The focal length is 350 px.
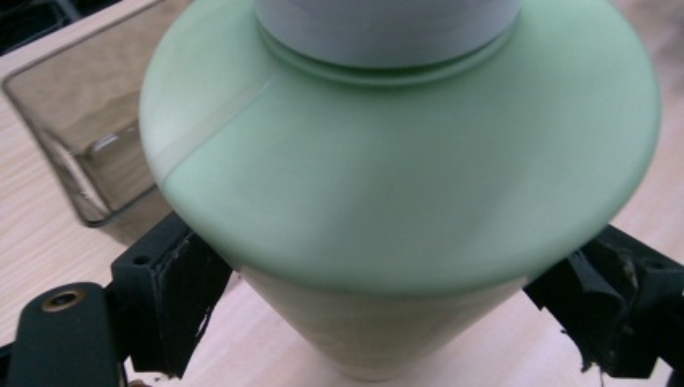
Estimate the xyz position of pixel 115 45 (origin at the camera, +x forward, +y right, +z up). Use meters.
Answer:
(0.255, -0.167, 0.109)

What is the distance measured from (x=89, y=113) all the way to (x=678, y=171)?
435mm

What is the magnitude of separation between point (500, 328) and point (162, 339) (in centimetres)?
18.8

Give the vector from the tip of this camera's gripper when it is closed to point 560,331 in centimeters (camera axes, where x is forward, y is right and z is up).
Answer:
(8.1, 11.3, -7.0)

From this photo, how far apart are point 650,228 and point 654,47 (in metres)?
0.19

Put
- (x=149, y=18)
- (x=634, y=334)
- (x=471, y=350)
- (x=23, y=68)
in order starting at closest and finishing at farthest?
1. (x=634, y=334)
2. (x=471, y=350)
3. (x=23, y=68)
4. (x=149, y=18)

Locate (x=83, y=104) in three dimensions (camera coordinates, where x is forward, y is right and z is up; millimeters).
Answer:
(264, -197, 68)

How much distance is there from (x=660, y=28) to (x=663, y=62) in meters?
0.05

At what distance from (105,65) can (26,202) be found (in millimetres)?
122

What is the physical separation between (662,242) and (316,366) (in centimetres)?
22.4

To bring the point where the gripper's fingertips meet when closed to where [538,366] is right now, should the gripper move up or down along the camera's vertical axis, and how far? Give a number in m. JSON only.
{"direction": "down", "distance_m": 0.086}

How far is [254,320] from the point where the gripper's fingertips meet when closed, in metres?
0.14

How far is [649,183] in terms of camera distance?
238 mm

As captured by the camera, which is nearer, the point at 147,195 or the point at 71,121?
the point at 147,195

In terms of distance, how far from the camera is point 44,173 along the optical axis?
279 millimetres

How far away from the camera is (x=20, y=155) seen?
291 millimetres

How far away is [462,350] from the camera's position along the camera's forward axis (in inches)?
7.65

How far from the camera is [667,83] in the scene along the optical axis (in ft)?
0.94

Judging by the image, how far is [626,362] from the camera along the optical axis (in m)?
0.07

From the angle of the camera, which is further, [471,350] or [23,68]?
[23,68]

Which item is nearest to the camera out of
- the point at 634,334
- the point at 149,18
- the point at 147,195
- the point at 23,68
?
the point at 634,334

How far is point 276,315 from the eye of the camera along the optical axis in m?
0.21

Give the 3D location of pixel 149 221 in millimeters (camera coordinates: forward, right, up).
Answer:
(179, -99, -14)

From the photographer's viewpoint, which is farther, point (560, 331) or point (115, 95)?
point (115, 95)

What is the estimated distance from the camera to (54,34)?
0.38m

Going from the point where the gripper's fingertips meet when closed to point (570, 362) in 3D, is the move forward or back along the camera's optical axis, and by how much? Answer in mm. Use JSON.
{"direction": "forward", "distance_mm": 74}

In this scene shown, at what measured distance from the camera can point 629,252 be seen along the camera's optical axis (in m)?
0.07
